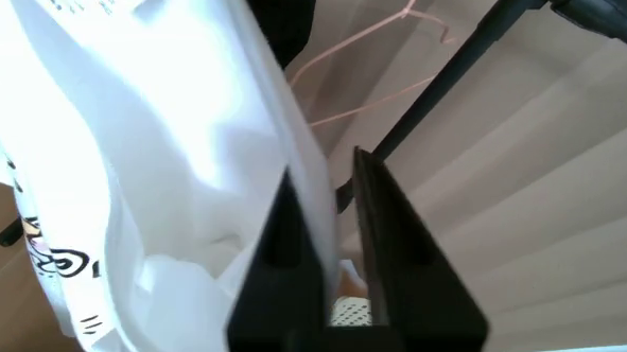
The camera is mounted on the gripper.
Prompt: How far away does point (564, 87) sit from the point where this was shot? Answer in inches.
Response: Looks like 22.2in.

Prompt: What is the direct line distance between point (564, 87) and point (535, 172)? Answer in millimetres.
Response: approx 195mm

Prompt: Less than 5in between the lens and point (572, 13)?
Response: No.

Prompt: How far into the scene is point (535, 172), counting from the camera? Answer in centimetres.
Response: Looks like 69.8cm.

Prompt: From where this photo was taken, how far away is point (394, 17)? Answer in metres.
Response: 0.604m or so.

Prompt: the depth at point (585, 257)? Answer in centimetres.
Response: It's about 79.2cm away.

